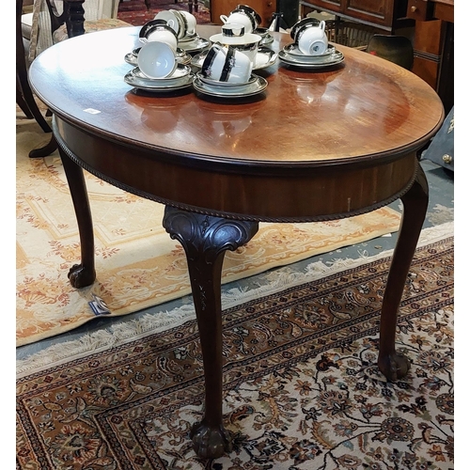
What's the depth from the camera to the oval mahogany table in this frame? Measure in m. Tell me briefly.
Roughly 1.78 meters.
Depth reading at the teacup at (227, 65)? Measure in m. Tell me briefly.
Estimated at 2.00 meters.
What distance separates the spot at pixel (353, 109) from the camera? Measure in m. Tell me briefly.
2.01 meters from the camera.
